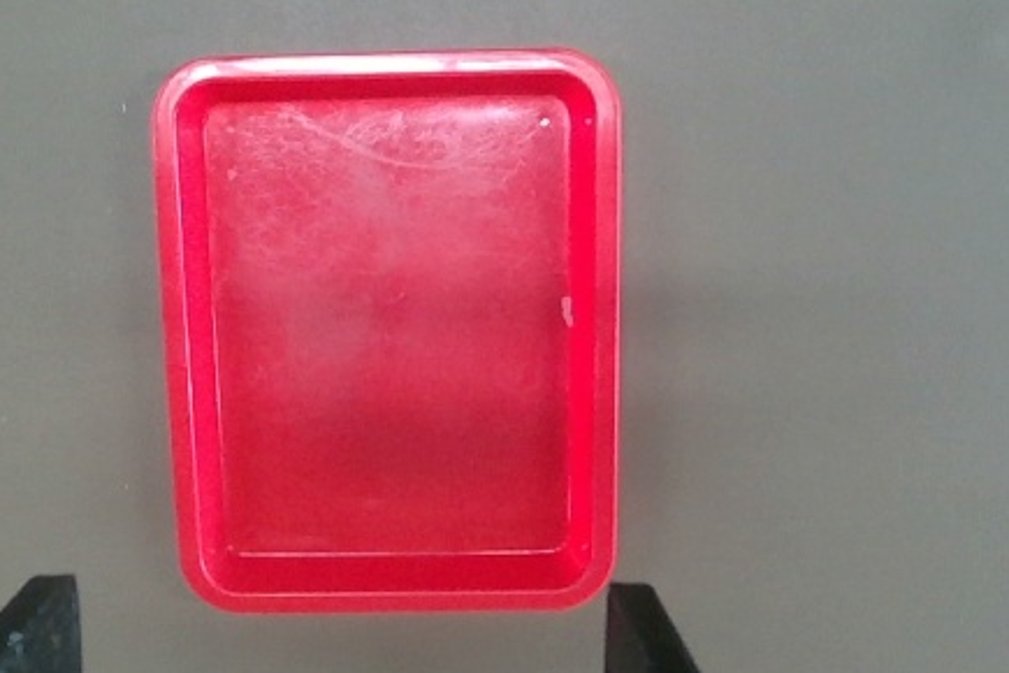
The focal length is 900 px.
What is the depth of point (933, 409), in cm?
55.4
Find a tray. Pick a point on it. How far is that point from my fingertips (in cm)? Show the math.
Where the fingertips would meet: pixel (352, 602), depth: about 16.4 cm
Tray: pixel (388, 226), depth: about 54.5 cm
Ahead = object depth - fingertip depth = 54.5 - 16.4 = 38.1 cm
Right of the fingertips: about -0.3 cm
Down from the fingertips: about -8.9 cm
Total distance = sqrt(ahead^2 + right^2 + down^2) = sqrt(38.1^2 + (-0.3)^2 + (-8.9)^2) = 39.1 cm
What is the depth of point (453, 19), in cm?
52.7
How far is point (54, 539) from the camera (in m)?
0.58
